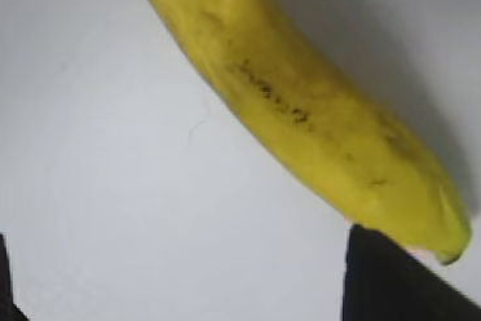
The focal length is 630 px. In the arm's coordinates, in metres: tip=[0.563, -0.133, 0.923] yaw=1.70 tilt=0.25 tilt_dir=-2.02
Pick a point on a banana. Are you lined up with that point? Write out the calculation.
Banana: pixel (282, 83)
Where the gripper would land: (240, 114)
Gap right in the image ≈ 0.016 m
Gap up in the image ≈ 0.023 m
Image right, in the arm's axes = (cos(yaw), sin(yaw)) = (cos(1.70), sin(1.70)) = (-0.129, 0.992)
Image up, in the arm's axes = (-sin(yaw), cos(yaw)) = (-0.992, -0.129)
Move = gap right × image right + gap up × image up = 0.016 × (-0.129, 0.992) + 0.023 × (-0.992, -0.129) = (-0.025, 0.013) m
Goal = tip + move = (0.563, -0.133) + (-0.025, 0.013) = (0.538, -0.120) m
Distance to move = √((-0.025)² + 0.013²) = 0.028 m
Lined up (within 0.02 m)? 0.028 ≥ 0.02, so no
